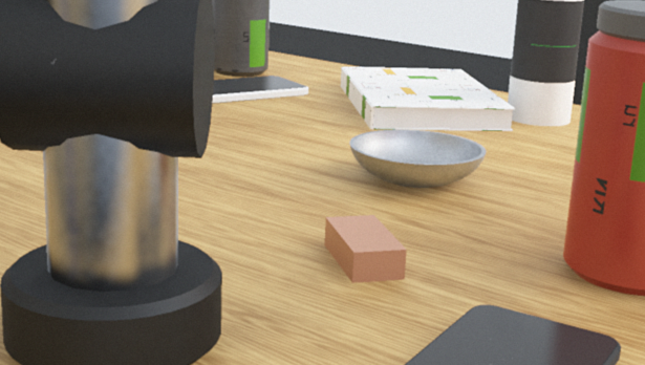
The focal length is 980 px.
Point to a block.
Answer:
(365, 249)

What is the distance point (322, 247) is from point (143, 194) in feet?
0.61

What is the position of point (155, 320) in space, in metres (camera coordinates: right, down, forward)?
(-0.068, 0.056, 0.404)

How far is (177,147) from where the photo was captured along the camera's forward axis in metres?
0.40

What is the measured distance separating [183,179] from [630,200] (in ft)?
1.04

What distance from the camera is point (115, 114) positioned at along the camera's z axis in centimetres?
38.7

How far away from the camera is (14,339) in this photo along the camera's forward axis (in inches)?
16.38

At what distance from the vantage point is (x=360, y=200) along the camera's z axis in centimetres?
66.4

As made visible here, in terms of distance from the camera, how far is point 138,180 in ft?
1.33

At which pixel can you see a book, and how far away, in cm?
(424, 100), 89.1 cm

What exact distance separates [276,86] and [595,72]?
0.51 metres

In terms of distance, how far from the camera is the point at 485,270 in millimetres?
551

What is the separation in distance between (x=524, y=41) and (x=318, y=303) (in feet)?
1.57

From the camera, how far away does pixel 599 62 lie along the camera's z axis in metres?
0.51

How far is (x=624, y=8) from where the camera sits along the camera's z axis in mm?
496

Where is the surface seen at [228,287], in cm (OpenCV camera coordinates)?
(-4.9, 5.5, 51.2)
